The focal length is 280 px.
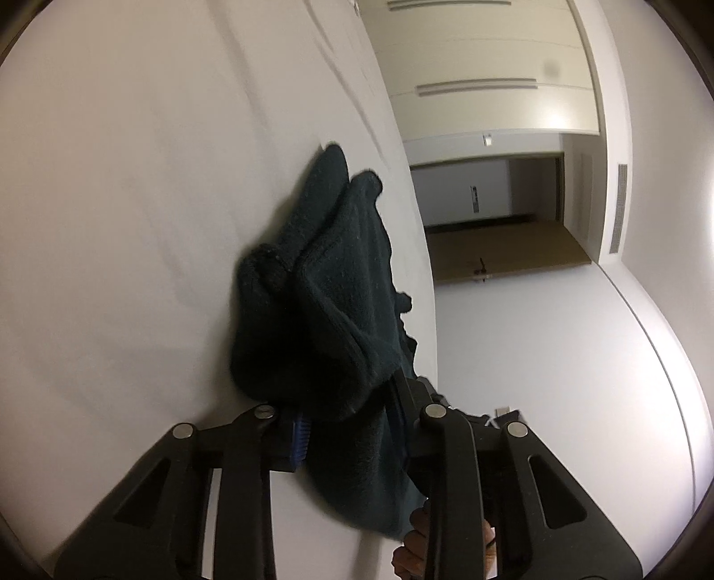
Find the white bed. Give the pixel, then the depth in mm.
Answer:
(133, 223), 57 mm

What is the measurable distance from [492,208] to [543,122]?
5.993ft

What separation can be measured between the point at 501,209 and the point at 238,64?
13.016 ft

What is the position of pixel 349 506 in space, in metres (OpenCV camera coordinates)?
(0.001, 0.127, 0.126)

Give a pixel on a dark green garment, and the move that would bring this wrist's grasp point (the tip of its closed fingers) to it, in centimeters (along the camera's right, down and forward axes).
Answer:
[321,308], offset (-1.0, -2.8, -2.7)

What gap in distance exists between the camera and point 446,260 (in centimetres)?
292.0

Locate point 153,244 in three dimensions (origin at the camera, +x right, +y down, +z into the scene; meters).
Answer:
(-0.055, -0.013, 0.064)

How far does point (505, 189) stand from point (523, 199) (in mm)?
331

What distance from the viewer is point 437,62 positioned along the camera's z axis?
1482 millimetres

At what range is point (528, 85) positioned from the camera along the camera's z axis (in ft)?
4.496

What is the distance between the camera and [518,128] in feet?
5.357

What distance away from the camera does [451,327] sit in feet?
7.485

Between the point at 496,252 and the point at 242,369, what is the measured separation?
3144 millimetres

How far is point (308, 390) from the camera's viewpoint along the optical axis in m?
0.094

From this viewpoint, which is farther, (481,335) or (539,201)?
(539,201)

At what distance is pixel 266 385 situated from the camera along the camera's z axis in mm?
95

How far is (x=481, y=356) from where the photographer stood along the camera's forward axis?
1.945 metres

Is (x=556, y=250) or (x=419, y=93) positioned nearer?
(x=419, y=93)

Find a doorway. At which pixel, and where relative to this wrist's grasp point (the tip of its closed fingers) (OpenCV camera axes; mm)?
(491, 214), offset (1990, -1061, 3238)

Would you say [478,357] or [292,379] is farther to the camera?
[478,357]
